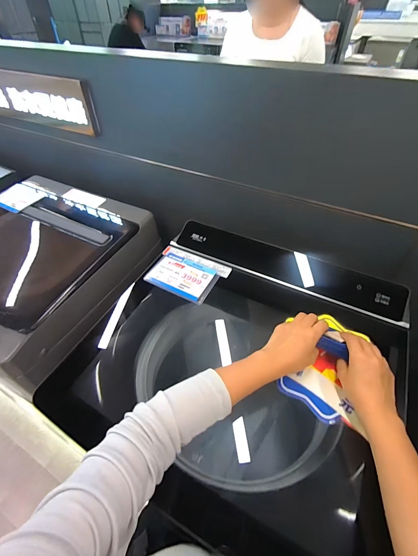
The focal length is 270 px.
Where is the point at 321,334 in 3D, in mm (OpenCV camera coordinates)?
(192, 97, 470)

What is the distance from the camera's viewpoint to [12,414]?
1453 millimetres

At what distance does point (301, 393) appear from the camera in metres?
0.47

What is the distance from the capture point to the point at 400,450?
0.36 meters

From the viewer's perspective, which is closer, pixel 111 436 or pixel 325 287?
pixel 111 436

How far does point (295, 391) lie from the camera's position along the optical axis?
1.554 ft

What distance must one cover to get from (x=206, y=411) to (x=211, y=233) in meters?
0.46

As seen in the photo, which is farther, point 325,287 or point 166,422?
point 325,287

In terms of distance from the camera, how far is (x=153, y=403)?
364 millimetres

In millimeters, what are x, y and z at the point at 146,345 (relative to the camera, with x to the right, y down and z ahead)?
(-154, 166, 662)

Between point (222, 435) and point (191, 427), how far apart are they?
2.103 feet

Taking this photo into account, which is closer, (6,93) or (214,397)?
(214,397)

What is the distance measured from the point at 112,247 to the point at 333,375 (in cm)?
60.7

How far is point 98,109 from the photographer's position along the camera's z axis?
0.83m

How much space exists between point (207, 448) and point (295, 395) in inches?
22.53

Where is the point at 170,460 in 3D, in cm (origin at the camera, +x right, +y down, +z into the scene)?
(-4.9, 23.4, 34.7)

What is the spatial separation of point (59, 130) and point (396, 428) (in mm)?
1182

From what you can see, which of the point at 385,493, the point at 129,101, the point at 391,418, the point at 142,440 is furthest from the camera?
the point at 129,101

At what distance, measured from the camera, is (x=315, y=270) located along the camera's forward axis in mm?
636

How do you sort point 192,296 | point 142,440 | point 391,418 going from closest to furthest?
point 142,440
point 391,418
point 192,296

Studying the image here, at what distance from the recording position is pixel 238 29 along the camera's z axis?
49.98 inches

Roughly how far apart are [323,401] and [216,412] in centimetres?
19.5

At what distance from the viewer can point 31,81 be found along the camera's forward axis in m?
0.82
